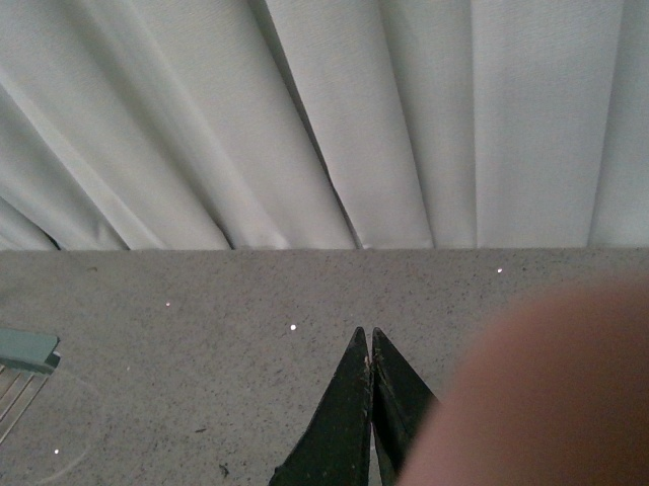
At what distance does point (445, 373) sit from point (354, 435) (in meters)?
0.303

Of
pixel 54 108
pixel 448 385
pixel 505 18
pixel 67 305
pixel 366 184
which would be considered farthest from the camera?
pixel 67 305

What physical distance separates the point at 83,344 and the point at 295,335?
0.987 feet

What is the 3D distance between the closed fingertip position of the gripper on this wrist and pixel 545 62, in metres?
0.242

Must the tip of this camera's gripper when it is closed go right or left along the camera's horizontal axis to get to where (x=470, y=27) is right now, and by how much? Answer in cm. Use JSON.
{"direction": "right", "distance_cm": 8.6}

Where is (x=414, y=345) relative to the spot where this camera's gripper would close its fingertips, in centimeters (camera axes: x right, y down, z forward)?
(7.3, 6.7, 26.7)

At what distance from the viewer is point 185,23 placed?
302mm

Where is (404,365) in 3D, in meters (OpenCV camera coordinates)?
(0.016, 0.024, 0.084)

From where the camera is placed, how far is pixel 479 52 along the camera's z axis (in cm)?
25.4

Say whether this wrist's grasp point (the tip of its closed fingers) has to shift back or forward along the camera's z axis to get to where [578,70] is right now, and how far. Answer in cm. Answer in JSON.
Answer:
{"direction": "forward", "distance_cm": 15.2}

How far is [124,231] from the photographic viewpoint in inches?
23.24

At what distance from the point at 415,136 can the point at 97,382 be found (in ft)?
1.456

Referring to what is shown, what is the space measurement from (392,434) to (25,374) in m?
0.616

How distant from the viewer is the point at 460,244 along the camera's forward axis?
1.401ft

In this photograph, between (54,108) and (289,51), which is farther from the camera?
(54,108)

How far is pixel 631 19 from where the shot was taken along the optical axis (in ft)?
0.816

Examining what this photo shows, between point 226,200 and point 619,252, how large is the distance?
0.410m

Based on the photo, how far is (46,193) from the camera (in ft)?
1.902

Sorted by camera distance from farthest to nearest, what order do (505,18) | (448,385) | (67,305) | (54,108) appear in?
(67,305) → (54,108) → (448,385) → (505,18)

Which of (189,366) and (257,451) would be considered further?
(189,366)

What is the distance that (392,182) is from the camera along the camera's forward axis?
0.367 m

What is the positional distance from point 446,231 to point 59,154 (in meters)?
0.476

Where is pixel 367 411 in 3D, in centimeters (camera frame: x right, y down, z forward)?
(0.8, 2.9, 7.2)

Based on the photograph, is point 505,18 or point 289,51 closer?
point 505,18

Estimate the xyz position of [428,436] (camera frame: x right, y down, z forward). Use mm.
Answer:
(17, 30, 65)

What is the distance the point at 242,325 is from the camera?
451 mm

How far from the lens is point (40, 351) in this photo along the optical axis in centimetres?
53.5
